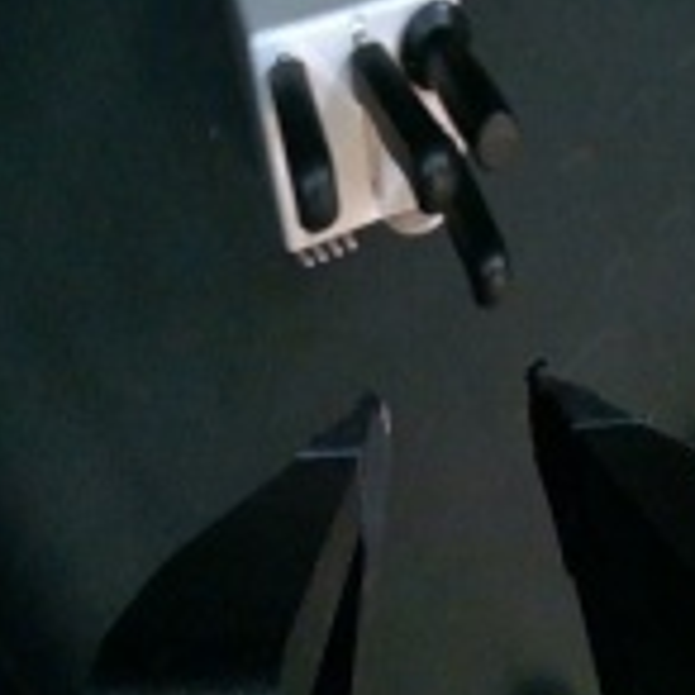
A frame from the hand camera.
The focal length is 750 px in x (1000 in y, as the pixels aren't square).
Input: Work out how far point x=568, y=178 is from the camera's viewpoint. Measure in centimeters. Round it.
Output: 37 cm
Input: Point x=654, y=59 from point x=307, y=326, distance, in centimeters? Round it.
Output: 21 cm
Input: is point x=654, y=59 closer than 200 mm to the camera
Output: no
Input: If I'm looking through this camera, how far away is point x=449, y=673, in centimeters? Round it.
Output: 40 cm
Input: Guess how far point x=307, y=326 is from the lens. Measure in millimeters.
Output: 367 mm
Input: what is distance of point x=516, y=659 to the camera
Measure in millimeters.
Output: 400 mm
